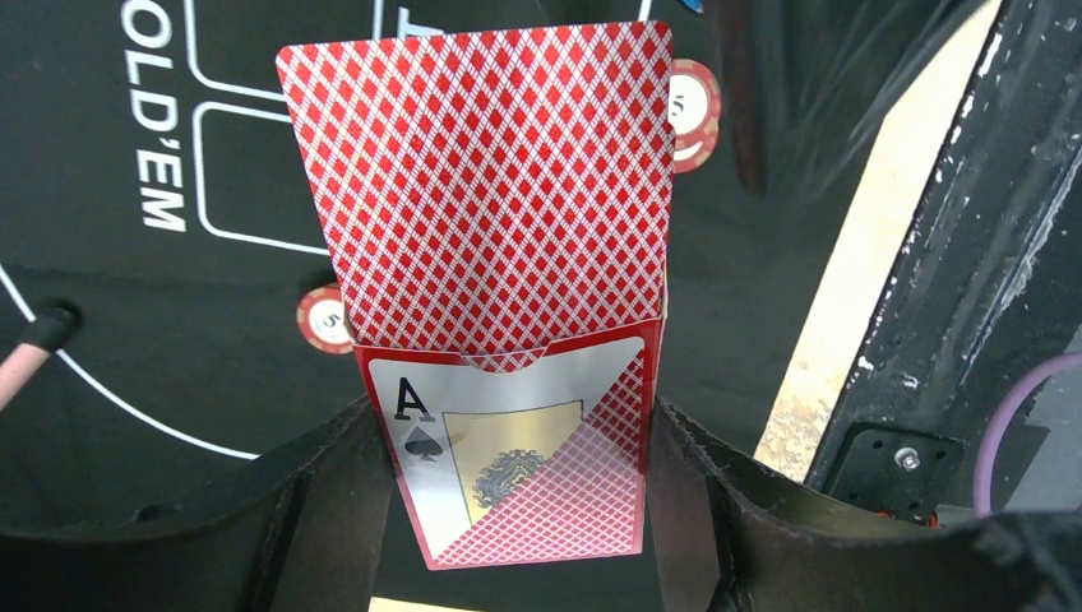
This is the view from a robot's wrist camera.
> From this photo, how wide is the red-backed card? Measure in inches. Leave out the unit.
2.5
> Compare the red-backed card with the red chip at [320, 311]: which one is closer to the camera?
red-backed card
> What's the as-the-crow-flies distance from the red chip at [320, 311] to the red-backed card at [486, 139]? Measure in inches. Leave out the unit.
9.6
